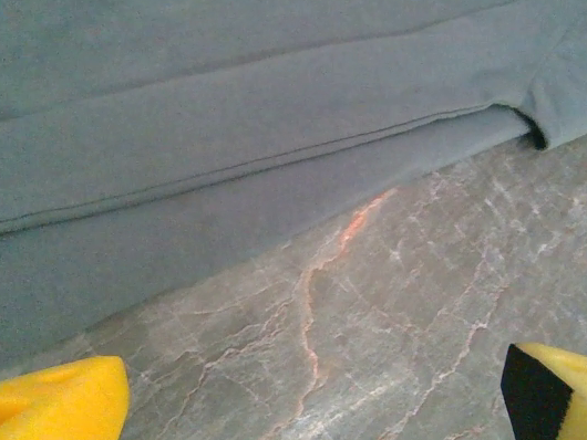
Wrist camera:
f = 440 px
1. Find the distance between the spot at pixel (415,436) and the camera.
~195 mm
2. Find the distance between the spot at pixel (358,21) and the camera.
~216 mm
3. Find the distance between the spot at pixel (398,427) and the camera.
~193 mm
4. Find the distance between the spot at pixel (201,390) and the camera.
~166 mm
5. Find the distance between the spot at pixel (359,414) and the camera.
~187 mm
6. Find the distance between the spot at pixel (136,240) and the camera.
~165 mm
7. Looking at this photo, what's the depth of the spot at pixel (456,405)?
~205 mm
